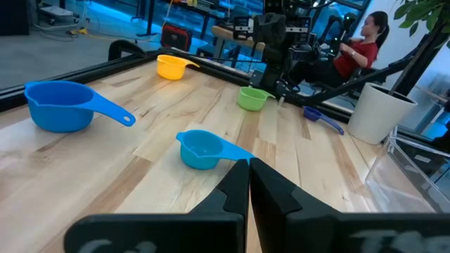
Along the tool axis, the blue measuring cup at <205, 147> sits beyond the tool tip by 9 inches.
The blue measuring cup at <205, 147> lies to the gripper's left.
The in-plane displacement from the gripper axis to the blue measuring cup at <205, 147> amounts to 2 inches left and 4 inches down.
